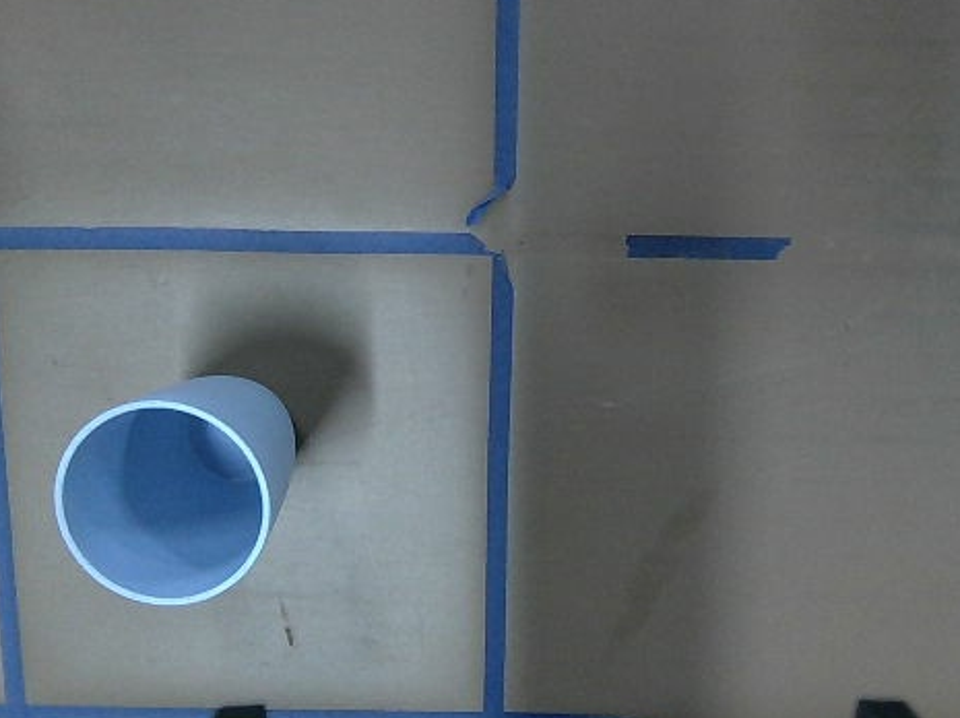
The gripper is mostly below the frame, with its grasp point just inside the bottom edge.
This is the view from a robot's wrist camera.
Q: need to line the fingers up with the cup, which way, left or right?
A: left
